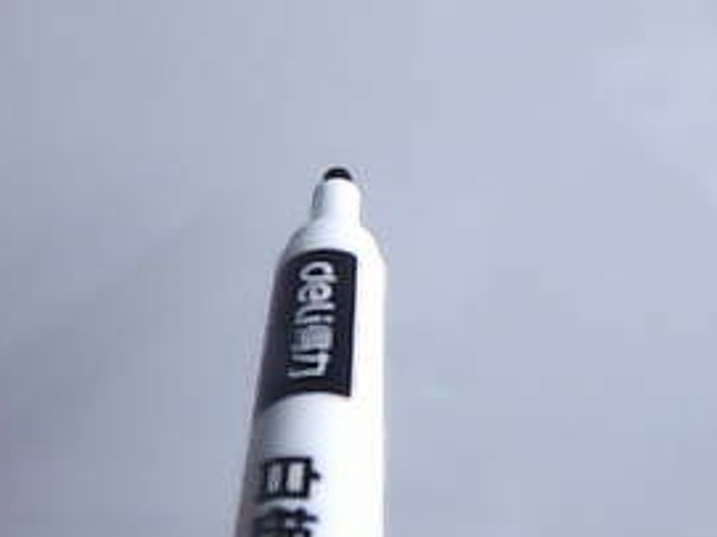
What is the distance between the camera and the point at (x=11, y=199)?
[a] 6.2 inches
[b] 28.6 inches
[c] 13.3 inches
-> c
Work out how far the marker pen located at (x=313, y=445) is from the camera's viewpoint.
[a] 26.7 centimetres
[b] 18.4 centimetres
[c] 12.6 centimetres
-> c
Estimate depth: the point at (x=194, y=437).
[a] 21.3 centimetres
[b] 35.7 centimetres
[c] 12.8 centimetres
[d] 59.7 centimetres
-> b
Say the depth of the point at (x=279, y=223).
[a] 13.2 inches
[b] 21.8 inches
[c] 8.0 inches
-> a
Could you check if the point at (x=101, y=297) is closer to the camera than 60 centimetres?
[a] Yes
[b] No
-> a
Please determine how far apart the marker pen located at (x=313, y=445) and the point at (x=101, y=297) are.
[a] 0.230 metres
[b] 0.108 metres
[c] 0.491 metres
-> a
